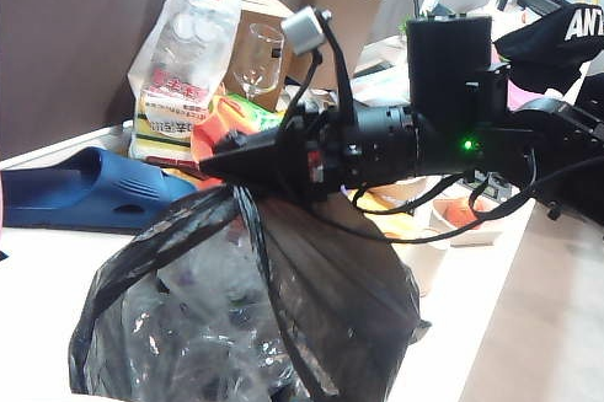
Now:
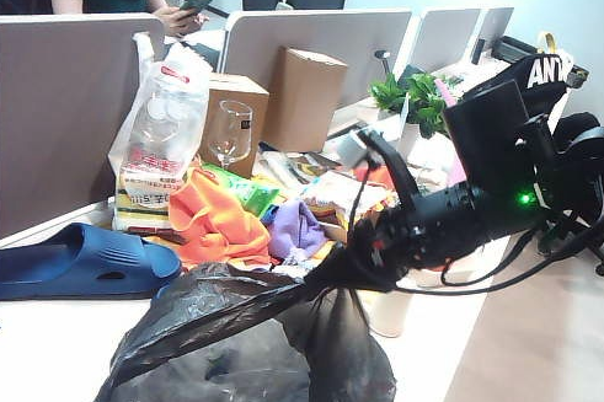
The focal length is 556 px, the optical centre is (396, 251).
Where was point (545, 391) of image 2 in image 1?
[546, 355]
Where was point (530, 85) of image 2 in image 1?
[569, 37]
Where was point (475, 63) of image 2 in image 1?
[501, 9]
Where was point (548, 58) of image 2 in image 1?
[589, 9]
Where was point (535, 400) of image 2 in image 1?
[536, 363]
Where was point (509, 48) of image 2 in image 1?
out of view
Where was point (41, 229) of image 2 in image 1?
[52, 150]
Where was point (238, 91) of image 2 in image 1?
[269, 15]
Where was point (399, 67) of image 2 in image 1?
[428, 4]
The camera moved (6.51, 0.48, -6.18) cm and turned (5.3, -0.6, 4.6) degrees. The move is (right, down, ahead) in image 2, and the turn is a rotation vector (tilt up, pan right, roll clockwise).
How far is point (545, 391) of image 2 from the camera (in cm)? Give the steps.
In image 1: (546, 355)
Lens distortion: small
With the camera's turn undone = (546, 355) rotated by (-5.3, 0.6, -4.6) degrees = (566, 397)
Disparity in x = 566 - 545 = 21 px
Pixels from centre = 566 - 396 = 170 px
Depth = (focal length * move right - pixels from centre * move ahead) / disparity = (556 * 6.51 - 170 * (-6.18)) / 21 = (3619.56 - (-1050.6)) / 21 = 4670.16 / 21 = 222.4 cm
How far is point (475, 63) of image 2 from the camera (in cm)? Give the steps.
In image 1: (501, 9)
Lens distortion: small
With the camera's turn undone = (501, 9) rotated by (-5.3, 0.6, -4.6) degrees = (486, 60)
Disparity in x = 486 - 475 = 11 px
Pixels from centre = 486 - 396 = 90 px
Depth = (focal length * move right - pixels from centre * move ahead) / disparity = (556 * 6.51 - 90 * (-6.18)) / 11 = (3619.56 - (-556.2)) / 11 = 4175.76 / 11 = 379.6 cm
